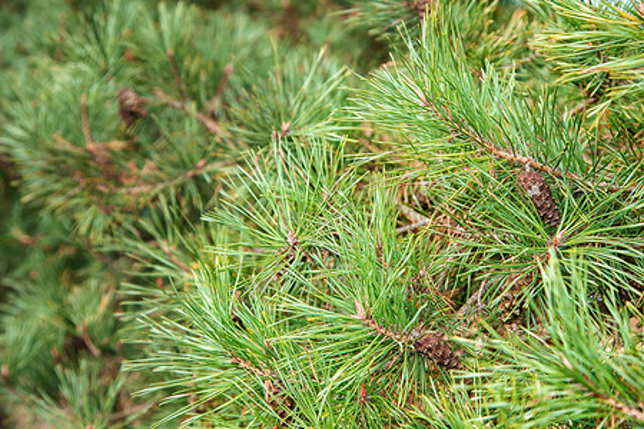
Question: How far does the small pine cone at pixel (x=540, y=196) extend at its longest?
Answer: 4 cm or so.

